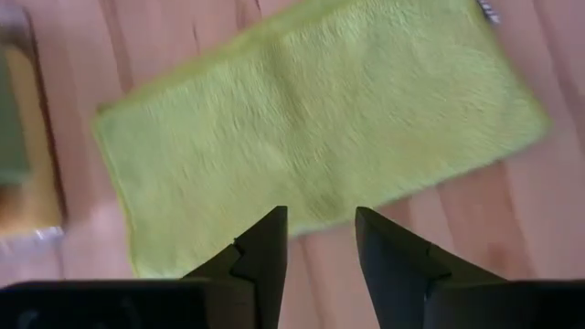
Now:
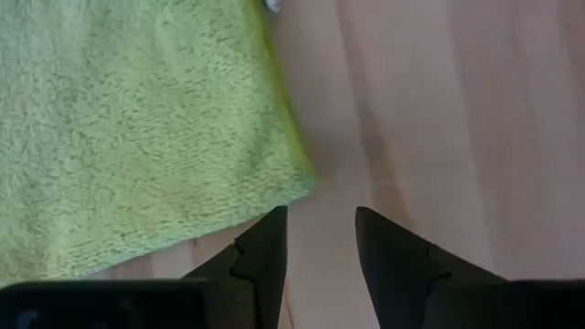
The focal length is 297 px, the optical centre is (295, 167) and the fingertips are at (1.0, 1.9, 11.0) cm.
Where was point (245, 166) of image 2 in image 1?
[499, 123]
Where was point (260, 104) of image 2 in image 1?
[505, 82]
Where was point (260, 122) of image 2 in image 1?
[507, 93]
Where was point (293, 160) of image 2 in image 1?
[536, 116]
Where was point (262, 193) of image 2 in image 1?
[516, 138]
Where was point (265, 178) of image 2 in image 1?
[517, 129]
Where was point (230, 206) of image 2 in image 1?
[491, 150]
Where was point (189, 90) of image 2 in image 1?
[441, 80]
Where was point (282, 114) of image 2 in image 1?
[523, 88]
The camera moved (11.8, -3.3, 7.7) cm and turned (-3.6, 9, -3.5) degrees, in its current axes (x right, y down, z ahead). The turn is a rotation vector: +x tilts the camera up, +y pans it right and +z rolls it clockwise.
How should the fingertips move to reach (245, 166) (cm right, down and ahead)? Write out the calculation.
Same point in image 1: (499, 123)
Lens distortion: small
Without the rotation = (499, 123) rotated by (3.6, -9, 3.5) degrees = (441, 119)
Disparity in x = 441 − 245 = 196 px
Pixels from centre = 441 − 295 = 146 px
Depth = (focal length × move right − pixels from centre × move ahead) / disparity = (297 × 11.8 − 146 × 7.7) / 196 = (3504.6 − 1124.2) / 196 = 2380.4 / 196 = 12.1 cm
Right of the camera = (x − centre x) × depth / focal length = (245 − 295) × 12.1 / 297 = -2.0 cm
Down from the camera = (y − centre y) × depth / focal length = (166 − 167) × 12.1 / 297 = 0.0 cm
From the fingertips = (right, down, depth) − fingertips = (-2.0, 0.0, 12.1) − (1.0, 1.9, 11.0) = (-3.0, -1.9, 1.1) cm
Is that point where the fingertips would close? no
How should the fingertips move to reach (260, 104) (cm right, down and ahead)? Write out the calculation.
Same point in image 1: (505, 82)
Lens distortion: small
Without the rotation = (505, 82) rotated by (3.6, -9, 3.5) degrees = (449, 81)
Disparity in x = 449 − 260 = 189 px
Pixels from centre = 449 − 295 = 154 px
Depth = (focal length × move right − pixels from centre × move ahead) / disparity = (297 × 11.8 − 154 × 7.7) / 189 = (3504.6 − 1185.8) / 189 = 2318.8 / 189 = 12.3 cm
Right of the camera = (x − centre x) × depth / focal length = (260 − 295) × 12.3 / 297 = -1.4 cm
Down from the camera = (y − centre y) × depth / focal length = (104 − 167) × 12.3 / 297 = -2.6 cm
From the fingertips = (right, down, depth) − fingertips = (-1.4, -2.6, 12.3) − (1.0, 1.9, 11.0) = (-2.4, -4.5, 1.3) cm
Is that point where the fingertips would close? no
